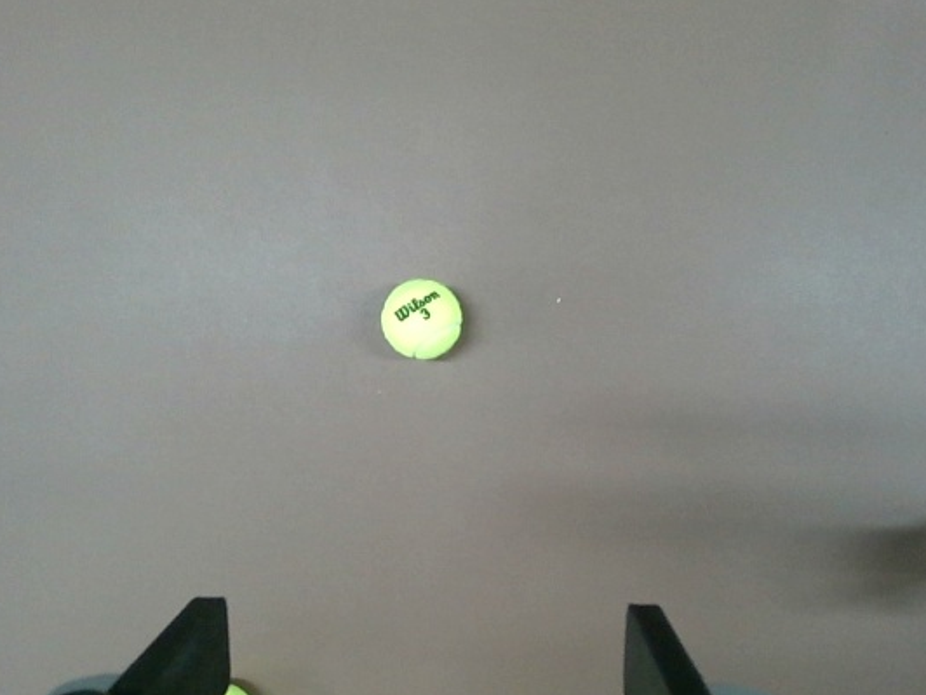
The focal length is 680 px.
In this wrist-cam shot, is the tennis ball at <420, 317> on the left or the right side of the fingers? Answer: Left
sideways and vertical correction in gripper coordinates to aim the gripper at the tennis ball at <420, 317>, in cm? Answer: Left 3.2 centimeters and up 8.4 centimeters
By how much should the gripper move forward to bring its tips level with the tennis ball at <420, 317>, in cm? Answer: 40.4 centimeters
